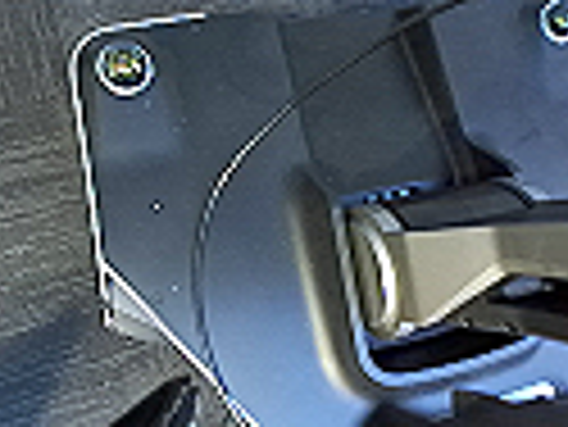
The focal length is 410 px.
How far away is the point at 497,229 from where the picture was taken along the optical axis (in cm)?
26.5

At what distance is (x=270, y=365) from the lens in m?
0.389

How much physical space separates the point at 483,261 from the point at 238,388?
0.242 m

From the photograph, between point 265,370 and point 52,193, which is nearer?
point 265,370

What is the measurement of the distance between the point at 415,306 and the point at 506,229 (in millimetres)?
103

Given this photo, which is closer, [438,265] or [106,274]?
[438,265]

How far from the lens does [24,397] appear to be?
584 millimetres

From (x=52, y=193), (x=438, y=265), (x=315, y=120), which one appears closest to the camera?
(x=438, y=265)

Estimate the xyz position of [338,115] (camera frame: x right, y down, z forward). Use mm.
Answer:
(63, -116, 496)

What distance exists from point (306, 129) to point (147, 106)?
18.0 centimetres

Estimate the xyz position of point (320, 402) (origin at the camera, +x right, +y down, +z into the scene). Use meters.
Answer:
(0.035, 0.182, 0.393)

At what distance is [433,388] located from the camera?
0.419 metres

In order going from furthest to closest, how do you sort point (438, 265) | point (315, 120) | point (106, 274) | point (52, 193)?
point (52, 193), point (315, 120), point (106, 274), point (438, 265)

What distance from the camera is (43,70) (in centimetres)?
63.1

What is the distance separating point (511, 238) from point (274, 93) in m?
0.282

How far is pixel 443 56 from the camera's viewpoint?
1.687ft

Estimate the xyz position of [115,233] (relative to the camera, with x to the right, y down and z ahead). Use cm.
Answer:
(-16.2, 2.0, 37.9)

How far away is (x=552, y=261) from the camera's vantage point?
24.1cm

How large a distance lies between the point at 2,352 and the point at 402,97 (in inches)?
26.82

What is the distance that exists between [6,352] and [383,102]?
65.3 cm

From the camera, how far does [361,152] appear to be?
0.490 m

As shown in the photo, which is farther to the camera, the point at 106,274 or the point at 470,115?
the point at 470,115

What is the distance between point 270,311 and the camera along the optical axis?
398 millimetres
